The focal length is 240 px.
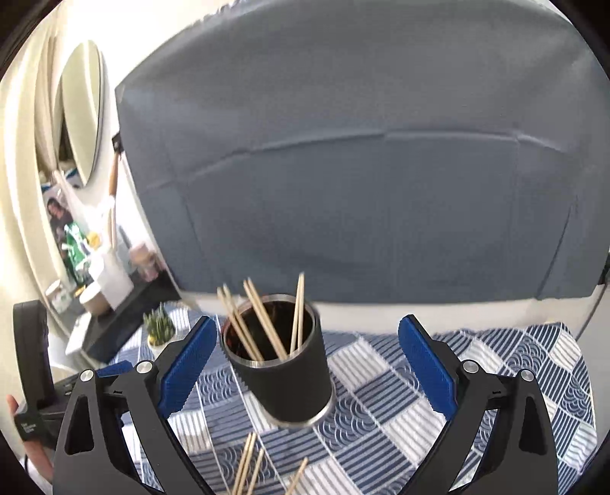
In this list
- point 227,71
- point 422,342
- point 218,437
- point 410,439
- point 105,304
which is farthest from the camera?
point 105,304

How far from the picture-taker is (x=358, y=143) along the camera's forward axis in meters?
0.292

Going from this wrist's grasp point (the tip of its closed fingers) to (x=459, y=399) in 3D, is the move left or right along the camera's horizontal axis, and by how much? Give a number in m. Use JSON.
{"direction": "right", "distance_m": 0.050}

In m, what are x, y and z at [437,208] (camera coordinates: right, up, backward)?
(0.195, 0.066, -0.301)

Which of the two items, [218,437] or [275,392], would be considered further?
[218,437]

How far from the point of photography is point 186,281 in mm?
589

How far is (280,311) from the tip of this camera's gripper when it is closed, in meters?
0.148

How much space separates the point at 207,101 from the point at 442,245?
0.456 meters

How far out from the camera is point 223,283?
532 mm

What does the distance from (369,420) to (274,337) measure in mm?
175

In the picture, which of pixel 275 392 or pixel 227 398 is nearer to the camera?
pixel 275 392

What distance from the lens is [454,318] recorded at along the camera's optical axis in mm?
362

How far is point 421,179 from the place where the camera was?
289 millimetres

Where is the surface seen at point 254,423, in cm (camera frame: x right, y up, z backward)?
(-7.3, -24.5, -26.8)

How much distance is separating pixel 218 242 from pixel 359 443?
0.440 meters

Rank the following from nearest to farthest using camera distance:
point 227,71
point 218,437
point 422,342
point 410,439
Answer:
point 422,342 → point 410,439 → point 218,437 → point 227,71

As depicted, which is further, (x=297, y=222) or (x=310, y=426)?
(x=297, y=222)

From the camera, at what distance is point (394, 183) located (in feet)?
0.999

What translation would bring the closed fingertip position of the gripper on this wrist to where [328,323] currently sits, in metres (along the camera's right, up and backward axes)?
(0.043, -0.095, -0.303)

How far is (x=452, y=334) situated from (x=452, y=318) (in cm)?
4.4

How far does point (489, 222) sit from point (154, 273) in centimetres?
76.9

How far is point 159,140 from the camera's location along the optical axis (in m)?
0.381

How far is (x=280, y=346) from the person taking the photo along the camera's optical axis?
25.3cm

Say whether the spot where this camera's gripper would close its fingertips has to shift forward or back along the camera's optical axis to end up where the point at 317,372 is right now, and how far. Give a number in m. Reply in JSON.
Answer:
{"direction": "forward", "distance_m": 0.098}

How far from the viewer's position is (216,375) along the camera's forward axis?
35.2 centimetres

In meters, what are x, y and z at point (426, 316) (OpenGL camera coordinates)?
(0.227, -0.118, -0.388)

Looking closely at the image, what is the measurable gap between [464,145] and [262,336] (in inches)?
14.42
